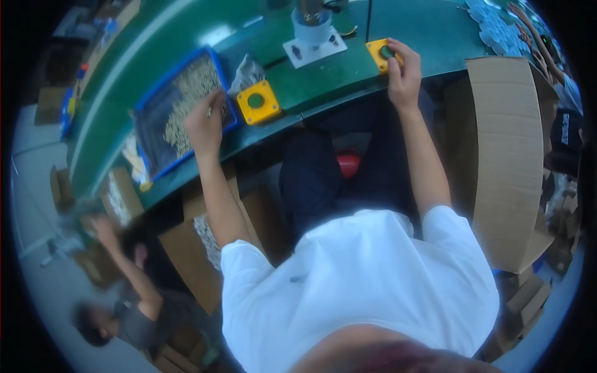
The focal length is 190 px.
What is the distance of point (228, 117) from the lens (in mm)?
365

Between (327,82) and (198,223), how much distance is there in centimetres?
96.6

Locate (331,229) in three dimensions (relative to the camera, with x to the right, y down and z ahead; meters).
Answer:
(0.067, 0.095, 0.433)

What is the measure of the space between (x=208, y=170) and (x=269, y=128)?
0.149 m

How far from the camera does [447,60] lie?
28.8 centimetres

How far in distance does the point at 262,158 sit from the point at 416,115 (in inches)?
36.86

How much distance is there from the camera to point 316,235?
1.456 ft

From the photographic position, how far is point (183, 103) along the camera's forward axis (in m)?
0.372

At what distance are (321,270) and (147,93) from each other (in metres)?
0.664

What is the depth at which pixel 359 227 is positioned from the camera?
0.397 metres

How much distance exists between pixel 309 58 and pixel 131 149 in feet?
1.891

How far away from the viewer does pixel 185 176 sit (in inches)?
17.22

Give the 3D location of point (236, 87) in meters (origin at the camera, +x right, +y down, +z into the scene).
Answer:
(-0.135, -0.205, 0.332)

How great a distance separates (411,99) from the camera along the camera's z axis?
0.951ft

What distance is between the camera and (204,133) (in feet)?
0.987

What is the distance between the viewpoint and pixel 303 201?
491 millimetres

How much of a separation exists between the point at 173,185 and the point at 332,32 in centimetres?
53.1

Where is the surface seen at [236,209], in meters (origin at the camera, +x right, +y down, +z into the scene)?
(-0.154, 0.048, 0.428)
